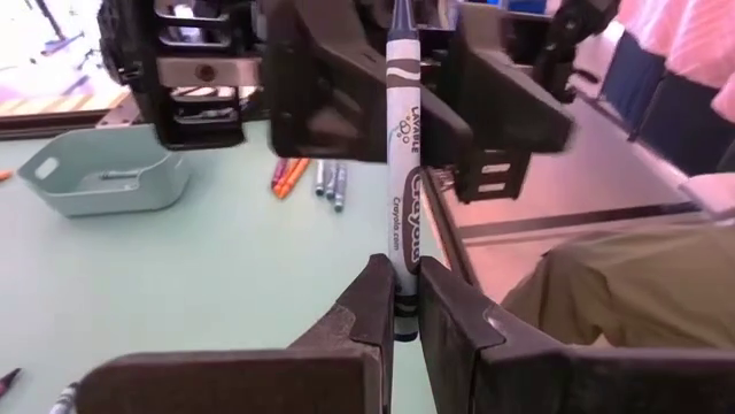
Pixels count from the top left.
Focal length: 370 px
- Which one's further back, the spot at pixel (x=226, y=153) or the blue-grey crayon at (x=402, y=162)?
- The spot at pixel (x=226, y=153).
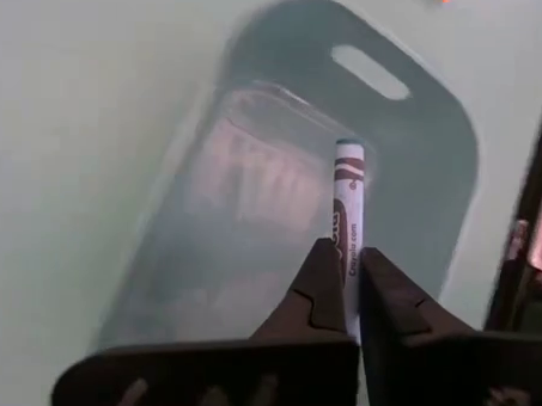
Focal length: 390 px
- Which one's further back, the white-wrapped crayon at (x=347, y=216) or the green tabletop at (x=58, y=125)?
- The green tabletop.
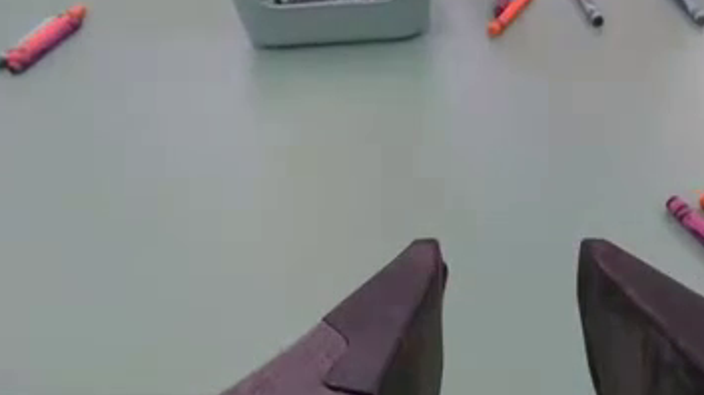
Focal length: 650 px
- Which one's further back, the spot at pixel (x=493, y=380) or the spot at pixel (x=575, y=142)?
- The spot at pixel (x=575, y=142).
